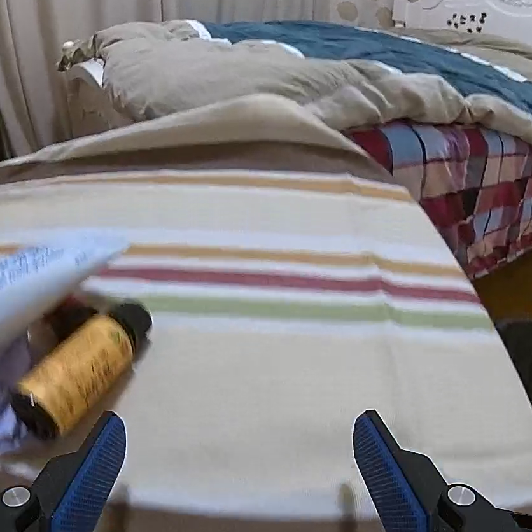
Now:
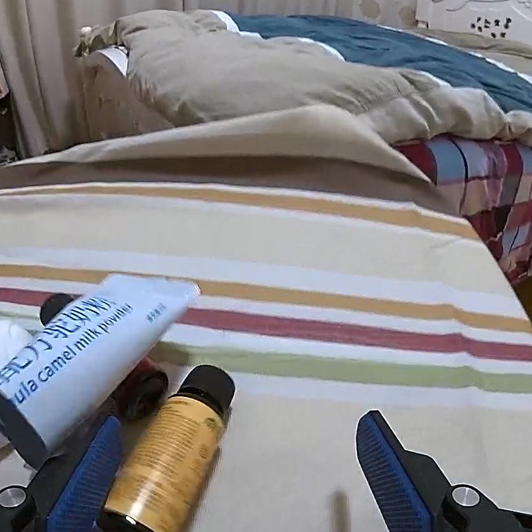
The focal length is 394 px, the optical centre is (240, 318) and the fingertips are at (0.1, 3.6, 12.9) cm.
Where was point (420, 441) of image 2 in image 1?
[332, 367]
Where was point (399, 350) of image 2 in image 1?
[318, 293]
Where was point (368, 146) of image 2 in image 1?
[304, 126]
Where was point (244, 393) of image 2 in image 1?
[165, 328]
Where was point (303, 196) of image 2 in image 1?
[243, 174]
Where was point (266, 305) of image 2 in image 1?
[199, 262]
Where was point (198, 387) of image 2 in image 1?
[115, 315]
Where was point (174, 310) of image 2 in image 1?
[100, 257]
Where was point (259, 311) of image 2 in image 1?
[192, 267]
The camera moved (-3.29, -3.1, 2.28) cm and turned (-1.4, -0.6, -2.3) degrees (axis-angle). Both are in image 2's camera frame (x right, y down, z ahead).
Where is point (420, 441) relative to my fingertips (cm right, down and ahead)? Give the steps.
In image 1: (332, 367)
Lens distortion: too large to triangulate
Estimated depth ≈ 14.0 cm
Right of the camera ≈ 7.2 cm
Down from the camera ≈ 4.9 cm
From the fingertips = (right, down, depth) − fingertips = (7.2, 4.9, 14.0) − (0.1, 3.6, 12.9) = (7.1, 1.3, 1.1) cm
Between the fingers? no
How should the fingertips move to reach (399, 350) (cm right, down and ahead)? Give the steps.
In image 1: (318, 293)
Lens distortion: too large to triangulate
Estimated depth ≈ 17.1 cm
Right of the camera ≈ 7.3 cm
Down from the camera ≈ 1.5 cm
From the fingertips = (right, down, depth) − fingertips = (7.3, 1.5, 17.1) − (0.1, 3.6, 12.9) = (7.2, -2.1, 4.2) cm
Between the fingers? no
